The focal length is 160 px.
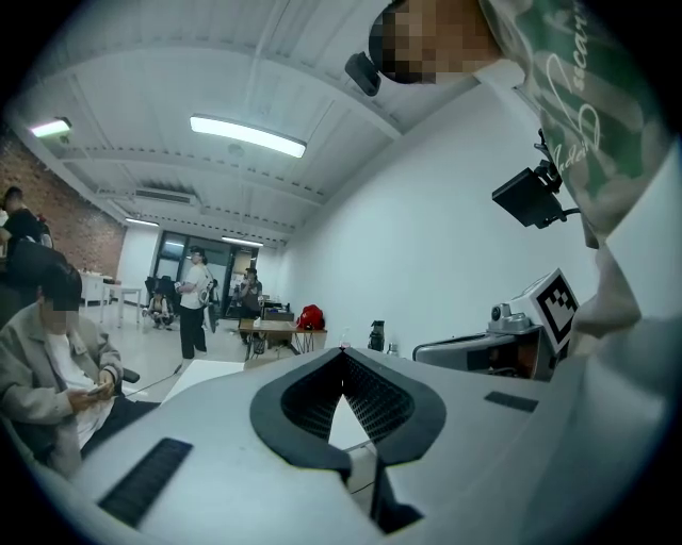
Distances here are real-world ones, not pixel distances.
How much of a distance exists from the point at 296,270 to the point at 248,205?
185.6 cm

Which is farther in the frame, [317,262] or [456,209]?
[317,262]

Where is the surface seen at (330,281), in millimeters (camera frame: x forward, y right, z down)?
(2071, -109, 135)

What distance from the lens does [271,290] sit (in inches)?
180.74

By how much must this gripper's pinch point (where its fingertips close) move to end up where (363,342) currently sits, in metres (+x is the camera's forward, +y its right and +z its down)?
(1.250, 0.212, 0.583)

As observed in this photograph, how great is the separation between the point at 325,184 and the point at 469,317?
2635 millimetres

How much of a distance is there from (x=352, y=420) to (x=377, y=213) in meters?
1.572

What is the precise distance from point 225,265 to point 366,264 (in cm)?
453.7

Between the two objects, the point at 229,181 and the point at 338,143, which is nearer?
the point at 338,143

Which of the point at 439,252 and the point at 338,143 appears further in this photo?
the point at 338,143

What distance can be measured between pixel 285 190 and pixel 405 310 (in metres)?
2.533

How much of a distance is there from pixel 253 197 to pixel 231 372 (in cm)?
327.3

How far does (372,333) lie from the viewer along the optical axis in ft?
3.108

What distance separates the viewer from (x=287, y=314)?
313.9 centimetres

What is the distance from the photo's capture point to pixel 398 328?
1093 millimetres

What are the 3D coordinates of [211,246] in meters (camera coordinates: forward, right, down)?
(4.059, -3.816, -0.742)

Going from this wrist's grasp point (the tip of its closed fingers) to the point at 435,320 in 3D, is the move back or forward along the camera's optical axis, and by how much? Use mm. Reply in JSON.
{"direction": "forward", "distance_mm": 764}

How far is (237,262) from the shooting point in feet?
14.068

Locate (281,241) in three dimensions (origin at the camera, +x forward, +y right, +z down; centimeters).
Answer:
(483.0, -179.3, -94.3)

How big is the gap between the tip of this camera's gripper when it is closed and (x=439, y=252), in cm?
104.4

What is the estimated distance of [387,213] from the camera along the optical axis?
54.81 inches

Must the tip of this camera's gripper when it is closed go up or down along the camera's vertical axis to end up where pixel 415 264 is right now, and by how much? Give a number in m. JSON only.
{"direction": "up", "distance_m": 0.100}

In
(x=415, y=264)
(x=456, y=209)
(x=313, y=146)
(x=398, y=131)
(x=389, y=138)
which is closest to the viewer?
(x=456, y=209)

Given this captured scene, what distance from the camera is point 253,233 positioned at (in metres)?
4.432

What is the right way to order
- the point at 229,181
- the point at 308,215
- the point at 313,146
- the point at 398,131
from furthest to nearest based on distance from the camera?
the point at 308,215 → the point at 229,181 → the point at 313,146 → the point at 398,131

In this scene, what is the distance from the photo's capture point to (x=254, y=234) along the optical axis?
4500 millimetres

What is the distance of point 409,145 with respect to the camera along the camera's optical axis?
4.070 feet
